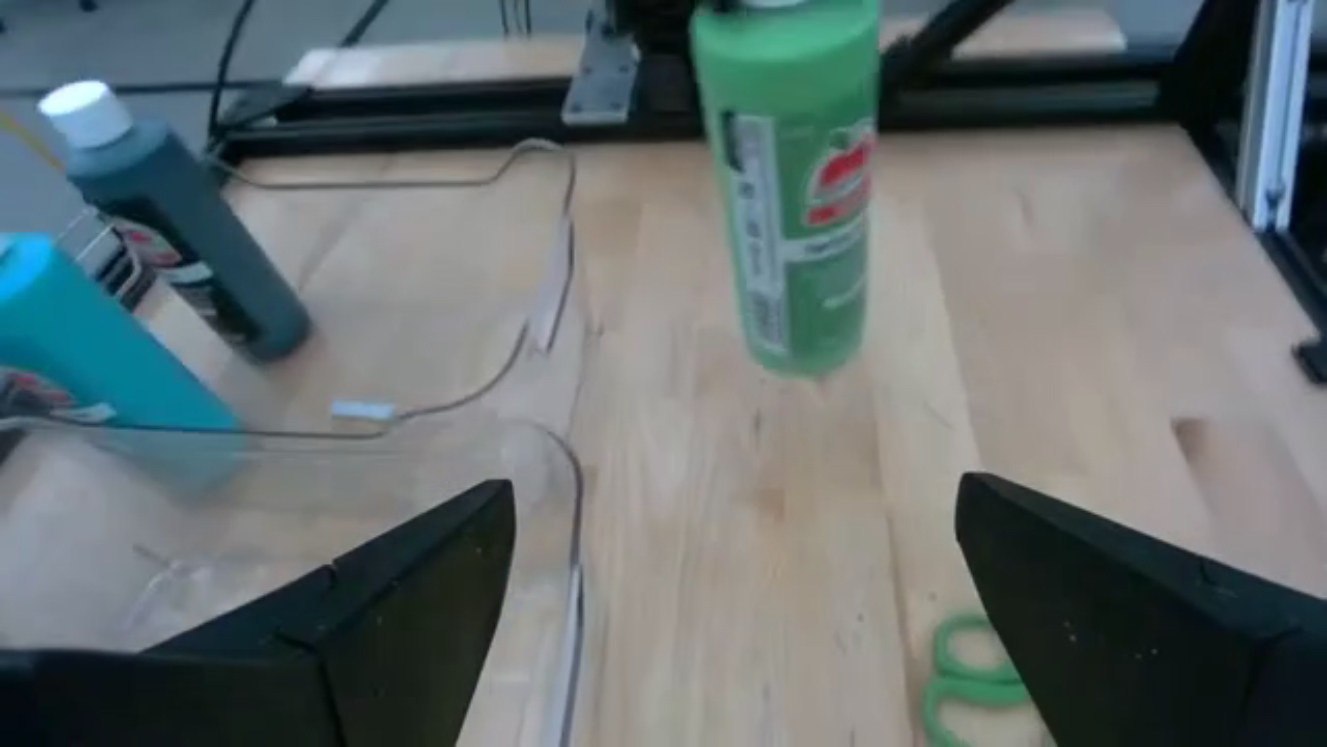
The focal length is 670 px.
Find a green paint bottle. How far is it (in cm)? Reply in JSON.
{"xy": [784, 54], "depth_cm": 16.5}
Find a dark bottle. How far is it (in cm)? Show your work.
Pixel: (139, 177)
Edges: (137, 254), (213, 181)
Apparent size = √((213 − 137)² + (254 − 181)²) = 105 px
Physical size ≈ 5.2 cm
Distance = focal length × physical size ÷ apparent size = 670 × 5.2 ÷ 105 = 33.2 cm
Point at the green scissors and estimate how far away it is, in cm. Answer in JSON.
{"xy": [987, 687], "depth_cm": 26.0}
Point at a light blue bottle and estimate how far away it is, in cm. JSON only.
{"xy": [90, 372], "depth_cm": 28.6}
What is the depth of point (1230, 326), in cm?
35.8
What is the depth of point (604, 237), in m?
0.458
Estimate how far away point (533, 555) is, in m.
0.319
